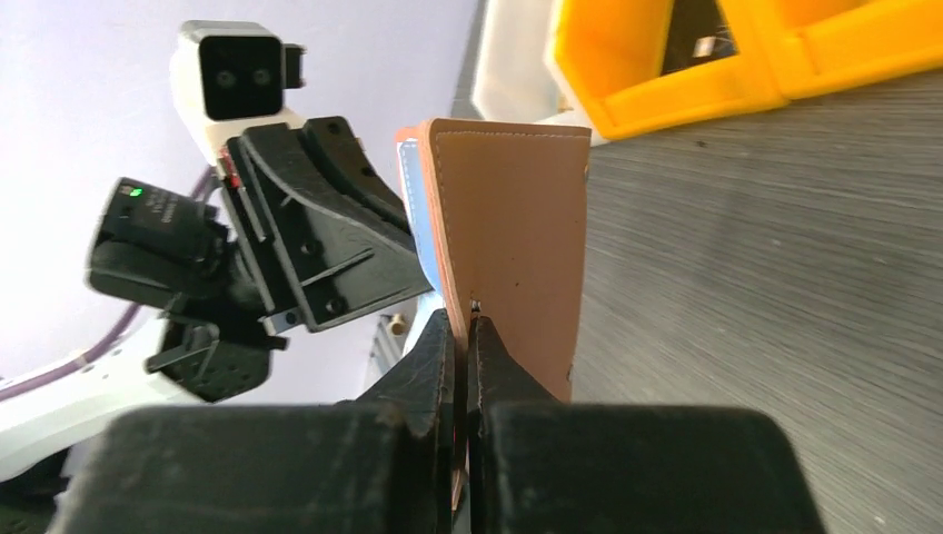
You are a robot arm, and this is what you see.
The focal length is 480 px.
Would the gripper have to move left or right to meet the leather near (502,228)? Right.
For this image, determine the depth of the leather near (502,228). In centimeters, please. 12.9 centimetres.
